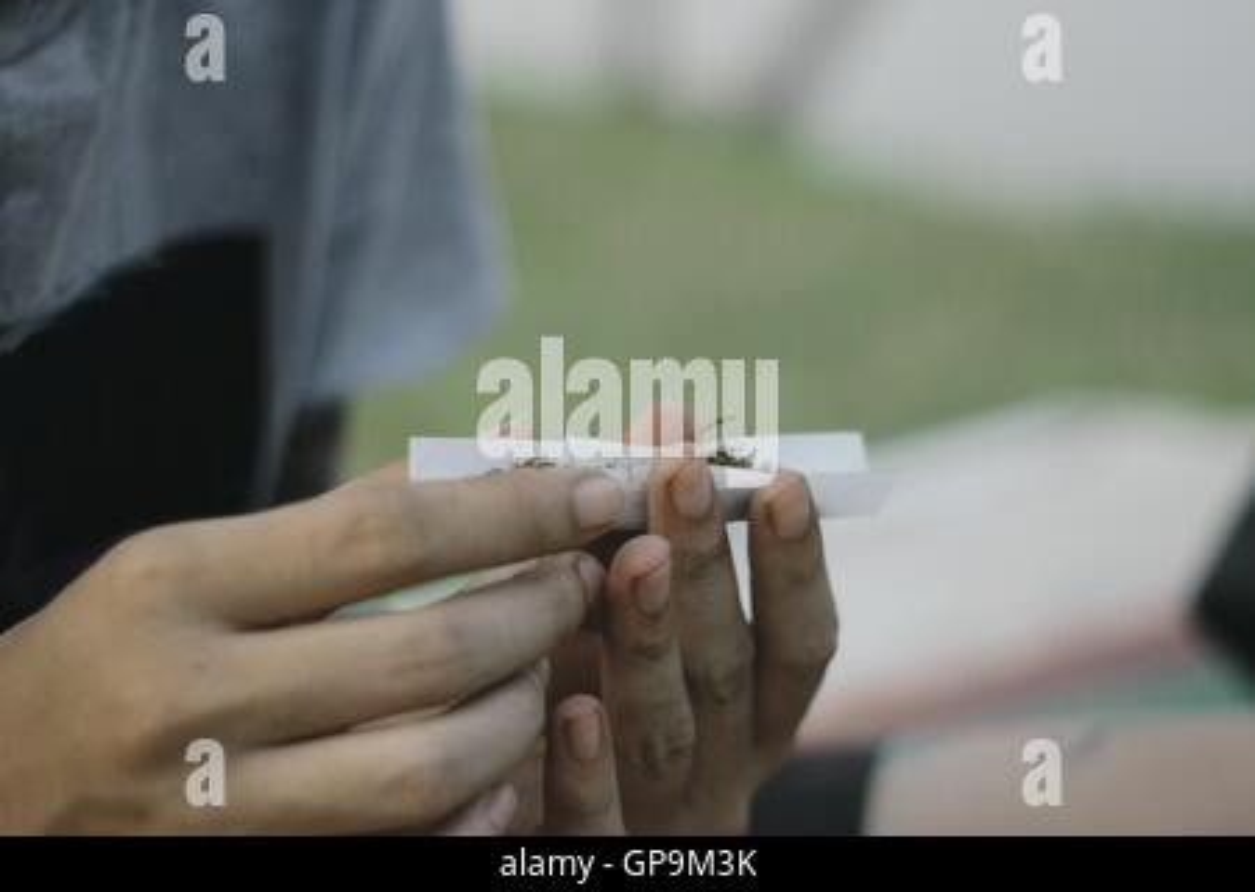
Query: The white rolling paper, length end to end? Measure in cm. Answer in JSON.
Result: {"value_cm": 10.3}
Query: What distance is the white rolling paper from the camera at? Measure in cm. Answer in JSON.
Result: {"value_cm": 60.3}
